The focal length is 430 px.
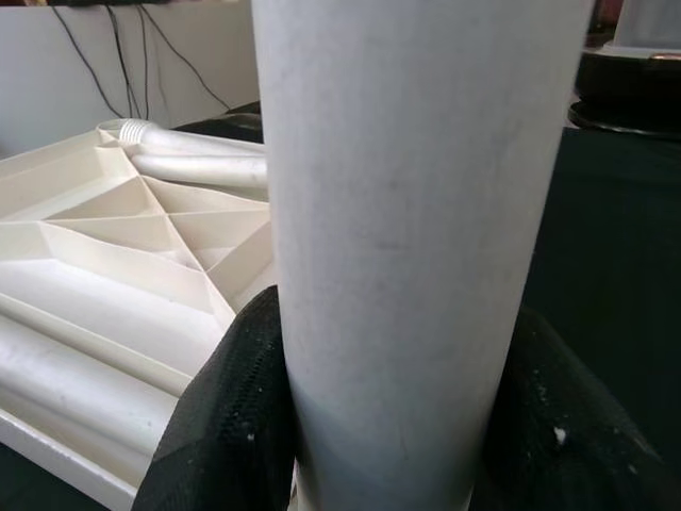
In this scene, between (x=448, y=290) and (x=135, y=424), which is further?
(x=135, y=424)

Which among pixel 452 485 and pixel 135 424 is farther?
pixel 135 424

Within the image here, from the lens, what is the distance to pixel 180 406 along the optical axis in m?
0.062

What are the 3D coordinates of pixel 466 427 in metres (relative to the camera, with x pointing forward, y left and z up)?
(0.064, -0.018, -0.026)

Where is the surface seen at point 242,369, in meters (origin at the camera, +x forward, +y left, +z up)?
(0.063, 0.015, -0.017)

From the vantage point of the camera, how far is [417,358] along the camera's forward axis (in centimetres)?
5.5

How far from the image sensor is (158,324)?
0.755 feet

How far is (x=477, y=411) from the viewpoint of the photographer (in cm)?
6.4

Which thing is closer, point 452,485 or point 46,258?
point 452,485

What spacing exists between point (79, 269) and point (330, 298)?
0.278 metres

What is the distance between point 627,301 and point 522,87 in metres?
0.289

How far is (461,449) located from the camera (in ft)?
0.215

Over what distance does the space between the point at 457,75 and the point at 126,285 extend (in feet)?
0.854

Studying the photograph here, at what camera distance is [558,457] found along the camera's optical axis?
57 mm

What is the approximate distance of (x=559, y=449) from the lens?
57mm

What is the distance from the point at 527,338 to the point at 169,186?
34.3 cm

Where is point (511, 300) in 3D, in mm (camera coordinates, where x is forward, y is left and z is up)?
(57, -22, -6)

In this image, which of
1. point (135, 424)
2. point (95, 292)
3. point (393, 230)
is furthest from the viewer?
point (95, 292)

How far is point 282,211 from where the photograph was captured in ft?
0.185

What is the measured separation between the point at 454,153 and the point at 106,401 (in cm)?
17.4

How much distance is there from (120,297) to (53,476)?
0.328 ft

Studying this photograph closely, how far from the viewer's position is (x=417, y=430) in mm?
60

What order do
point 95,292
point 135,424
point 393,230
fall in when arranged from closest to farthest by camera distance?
point 393,230
point 135,424
point 95,292
